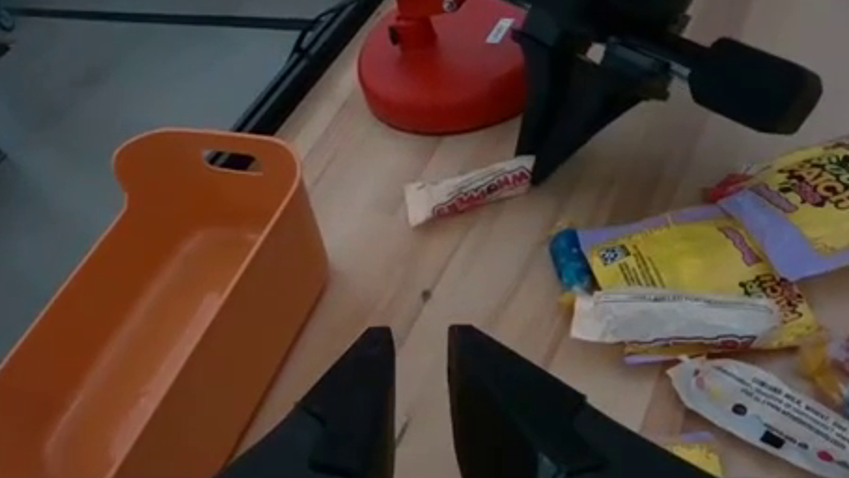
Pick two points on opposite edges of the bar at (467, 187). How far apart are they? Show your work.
Real span ≈ 7.6 cm
Opposite edges: (405, 207), (532, 168)
Span in the image = √((532 - 405)² + (207 - 168)²) = 133 px
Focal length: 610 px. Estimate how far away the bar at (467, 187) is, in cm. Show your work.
Depth = focal length × real span / span in the image = 610 × 7.6 / 133 = 34.9 cm
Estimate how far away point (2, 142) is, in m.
2.46
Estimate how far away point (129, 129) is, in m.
2.19
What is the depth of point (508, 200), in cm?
34.0
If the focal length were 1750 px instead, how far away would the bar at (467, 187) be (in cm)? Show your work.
Depth = focal length × real span / span in the image = 1750 × 7.6 / 133 = 100.0 cm
